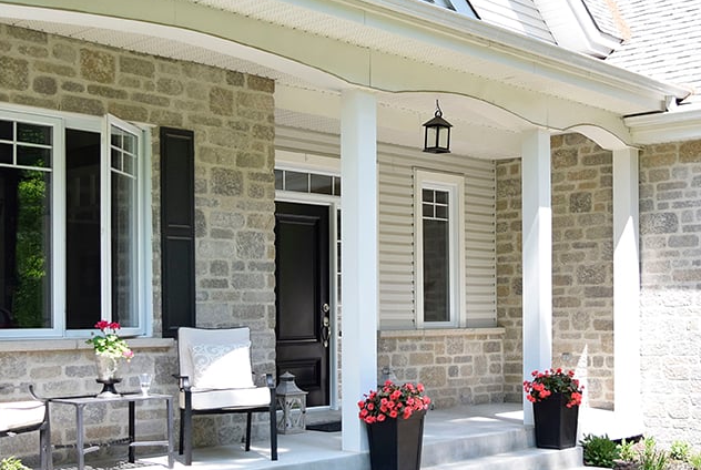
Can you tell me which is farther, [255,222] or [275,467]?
[255,222]

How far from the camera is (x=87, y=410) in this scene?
7.56m

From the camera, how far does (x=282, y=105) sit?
9.35 m

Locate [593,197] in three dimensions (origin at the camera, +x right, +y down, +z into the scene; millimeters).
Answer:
(2477, -377, 11028)

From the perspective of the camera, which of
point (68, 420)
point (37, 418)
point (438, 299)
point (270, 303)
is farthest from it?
point (438, 299)

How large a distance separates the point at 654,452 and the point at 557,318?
6.69ft

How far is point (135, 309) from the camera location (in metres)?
8.00

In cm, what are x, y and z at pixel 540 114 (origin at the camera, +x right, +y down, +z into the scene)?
(162, -103, 926)

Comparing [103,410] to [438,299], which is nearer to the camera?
[103,410]

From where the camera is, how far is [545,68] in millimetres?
8716

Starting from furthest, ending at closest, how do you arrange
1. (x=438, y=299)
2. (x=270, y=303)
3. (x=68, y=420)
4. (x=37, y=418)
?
(x=438, y=299) > (x=270, y=303) > (x=68, y=420) > (x=37, y=418)

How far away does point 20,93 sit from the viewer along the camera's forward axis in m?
7.32

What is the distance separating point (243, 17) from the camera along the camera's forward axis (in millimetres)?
6932

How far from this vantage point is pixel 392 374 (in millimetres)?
10999

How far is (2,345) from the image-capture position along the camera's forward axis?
7.06 meters

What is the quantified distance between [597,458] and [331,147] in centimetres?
393

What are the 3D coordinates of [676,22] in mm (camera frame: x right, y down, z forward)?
(3582, -2339, 11823)

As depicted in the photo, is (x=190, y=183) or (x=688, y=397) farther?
(x=688, y=397)

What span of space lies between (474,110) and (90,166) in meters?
3.12

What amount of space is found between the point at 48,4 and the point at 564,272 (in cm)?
679

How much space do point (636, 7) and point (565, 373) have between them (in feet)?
17.8

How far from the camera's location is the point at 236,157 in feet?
28.3

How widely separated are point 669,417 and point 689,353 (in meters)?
0.64
